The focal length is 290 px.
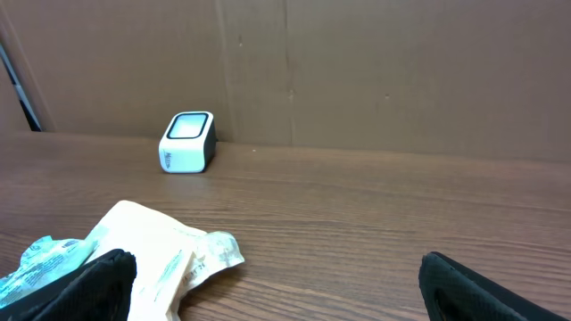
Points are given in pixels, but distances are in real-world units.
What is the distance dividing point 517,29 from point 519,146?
0.679 ft

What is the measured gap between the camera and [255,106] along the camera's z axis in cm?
65.0

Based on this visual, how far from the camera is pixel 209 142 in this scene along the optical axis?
581mm

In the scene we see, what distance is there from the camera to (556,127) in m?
0.50

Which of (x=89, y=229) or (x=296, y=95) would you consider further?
(x=296, y=95)

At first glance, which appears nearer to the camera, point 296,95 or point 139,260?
point 139,260

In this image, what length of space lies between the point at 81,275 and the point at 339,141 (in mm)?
587

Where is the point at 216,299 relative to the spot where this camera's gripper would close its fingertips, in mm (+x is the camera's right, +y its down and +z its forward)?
(-69, 111, 206)

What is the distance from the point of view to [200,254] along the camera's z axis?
0.973 ft

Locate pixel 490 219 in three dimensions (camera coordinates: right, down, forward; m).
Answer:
(0.282, 0.082, 0.390)

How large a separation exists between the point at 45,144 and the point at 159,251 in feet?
2.28

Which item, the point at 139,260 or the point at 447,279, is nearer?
the point at 447,279

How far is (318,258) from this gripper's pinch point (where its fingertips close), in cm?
26.7

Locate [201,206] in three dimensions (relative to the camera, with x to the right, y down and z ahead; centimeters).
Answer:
(-12.9, 7.5, 45.8)

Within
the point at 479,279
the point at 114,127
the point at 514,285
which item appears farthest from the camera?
the point at 114,127

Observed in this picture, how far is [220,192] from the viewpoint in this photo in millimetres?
495

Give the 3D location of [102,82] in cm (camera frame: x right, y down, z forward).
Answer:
(-48.0, -20.4, 76.2)

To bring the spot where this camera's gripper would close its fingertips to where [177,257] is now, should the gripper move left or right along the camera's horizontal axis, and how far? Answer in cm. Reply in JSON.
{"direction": "left", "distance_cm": 10.7}

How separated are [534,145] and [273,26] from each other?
1.754 feet

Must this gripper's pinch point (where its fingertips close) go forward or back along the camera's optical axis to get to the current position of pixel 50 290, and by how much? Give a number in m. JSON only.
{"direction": "back", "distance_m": 0.031}

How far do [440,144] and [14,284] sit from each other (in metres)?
0.66

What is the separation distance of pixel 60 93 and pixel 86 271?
98.9 cm

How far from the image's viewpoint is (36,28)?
29.64 inches

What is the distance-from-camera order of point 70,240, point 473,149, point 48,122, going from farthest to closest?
point 48,122 > point 473,149 > point 70,240

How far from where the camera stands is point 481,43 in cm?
48.1

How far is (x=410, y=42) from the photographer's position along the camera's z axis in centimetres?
51.0

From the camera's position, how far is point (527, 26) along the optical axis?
0.46m
